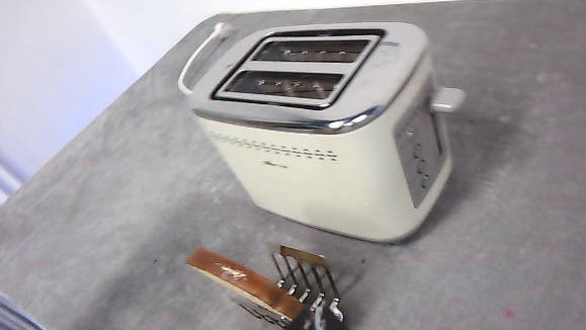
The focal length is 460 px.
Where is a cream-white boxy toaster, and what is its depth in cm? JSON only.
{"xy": [322, 115], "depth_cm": 38.5}
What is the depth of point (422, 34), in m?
0.41
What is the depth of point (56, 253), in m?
0.71
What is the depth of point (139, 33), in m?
1.41
